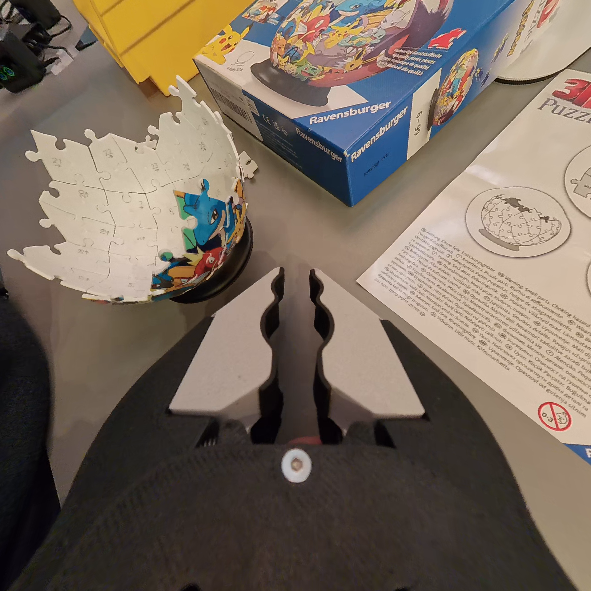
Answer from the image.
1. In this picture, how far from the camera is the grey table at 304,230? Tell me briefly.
The grey table at 304,230 is at a depth of 18.3 cm.
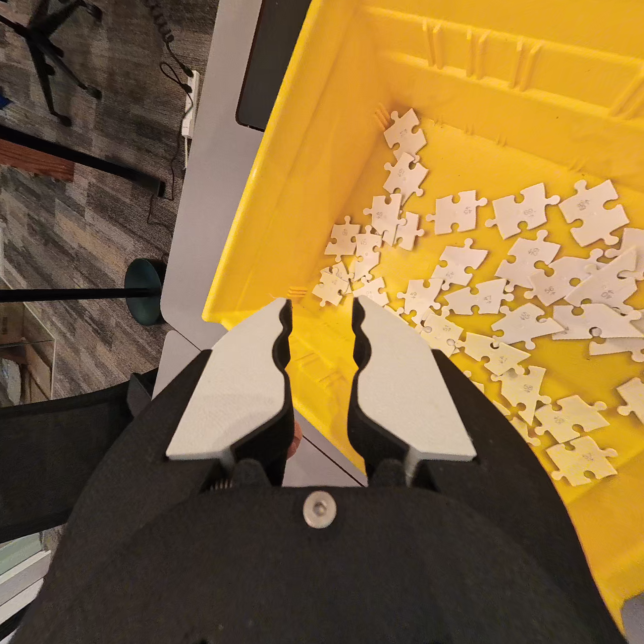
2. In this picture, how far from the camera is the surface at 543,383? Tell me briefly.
The surface at 543,383 is at a depth of 18.6 cm.
